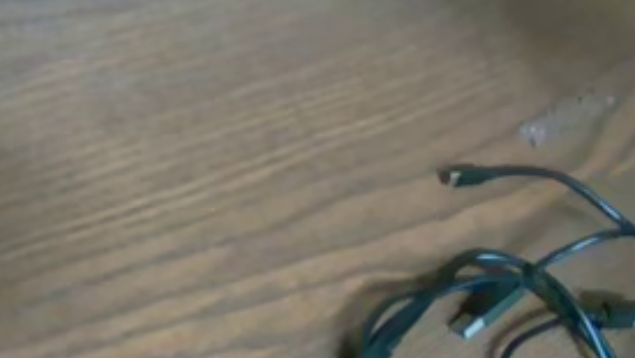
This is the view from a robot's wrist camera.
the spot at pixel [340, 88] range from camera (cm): 42
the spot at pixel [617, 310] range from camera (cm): 41
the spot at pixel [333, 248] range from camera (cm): 37
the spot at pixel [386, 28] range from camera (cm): 45
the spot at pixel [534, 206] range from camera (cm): 44
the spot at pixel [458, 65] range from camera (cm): 46
